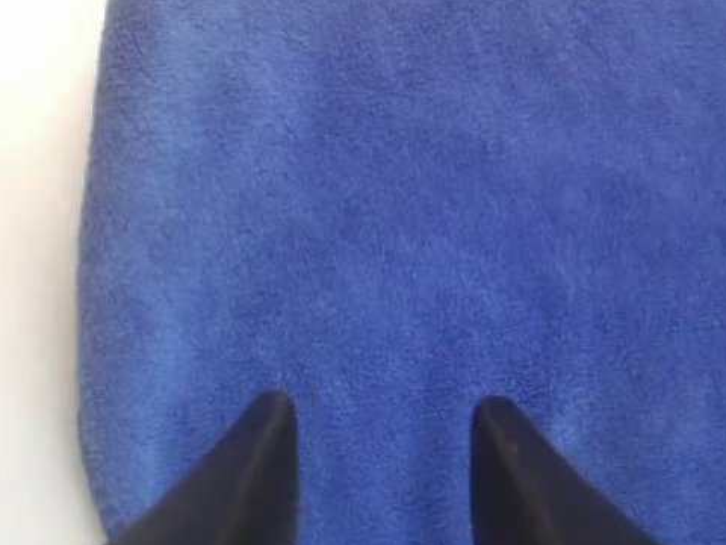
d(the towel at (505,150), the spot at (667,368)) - 7 cm
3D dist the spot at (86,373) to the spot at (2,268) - 4 cm
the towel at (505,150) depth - 19 cm
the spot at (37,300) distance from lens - 18 cm
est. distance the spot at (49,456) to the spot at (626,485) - 14 cm
